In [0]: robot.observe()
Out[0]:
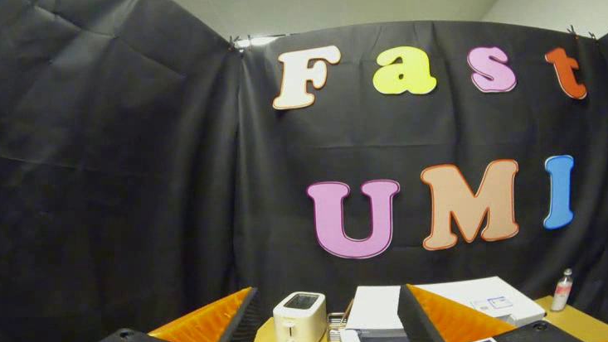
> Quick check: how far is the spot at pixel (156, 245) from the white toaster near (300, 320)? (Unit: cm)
43.8
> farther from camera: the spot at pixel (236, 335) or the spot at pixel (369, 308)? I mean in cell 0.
spot at pixel (369, 308)
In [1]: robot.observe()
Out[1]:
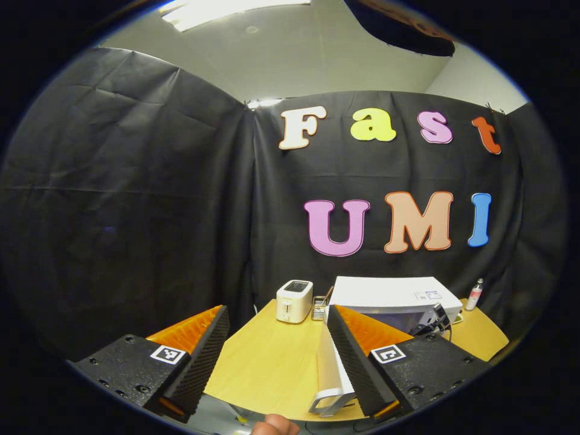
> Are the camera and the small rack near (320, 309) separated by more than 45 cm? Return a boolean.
True
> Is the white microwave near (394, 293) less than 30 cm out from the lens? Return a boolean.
False
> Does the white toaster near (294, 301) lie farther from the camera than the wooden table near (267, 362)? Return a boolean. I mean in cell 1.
True
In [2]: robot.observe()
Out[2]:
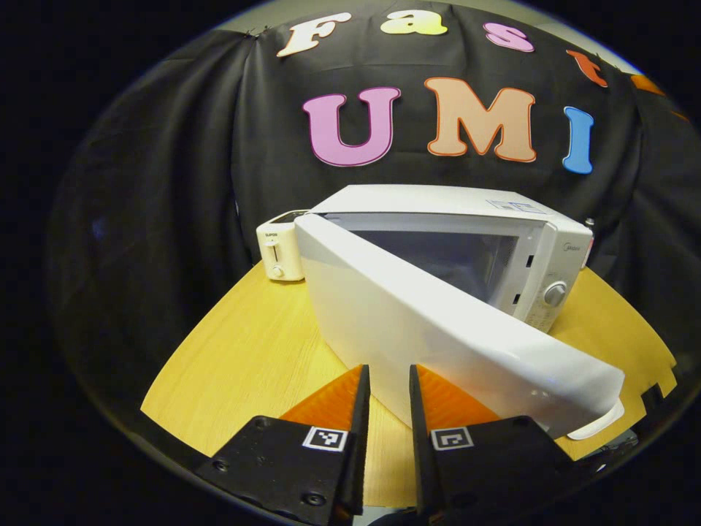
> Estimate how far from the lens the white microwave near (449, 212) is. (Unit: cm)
25.7
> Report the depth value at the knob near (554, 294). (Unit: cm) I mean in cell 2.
23.7
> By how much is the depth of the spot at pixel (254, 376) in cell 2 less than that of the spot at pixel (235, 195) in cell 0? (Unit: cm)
66.4
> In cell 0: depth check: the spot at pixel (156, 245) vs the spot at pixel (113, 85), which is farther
spot at pixel (156, 245)
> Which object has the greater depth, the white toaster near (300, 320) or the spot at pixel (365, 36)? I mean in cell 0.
spot at pixel (365, 36)
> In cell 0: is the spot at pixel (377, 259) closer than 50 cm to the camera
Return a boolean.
False
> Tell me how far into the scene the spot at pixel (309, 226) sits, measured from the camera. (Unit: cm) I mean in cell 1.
92.9
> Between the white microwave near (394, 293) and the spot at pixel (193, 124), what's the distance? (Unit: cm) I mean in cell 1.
103.0
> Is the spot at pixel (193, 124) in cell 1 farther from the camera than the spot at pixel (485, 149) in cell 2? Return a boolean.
True
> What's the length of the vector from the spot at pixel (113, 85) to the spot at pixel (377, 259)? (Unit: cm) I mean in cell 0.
95.9
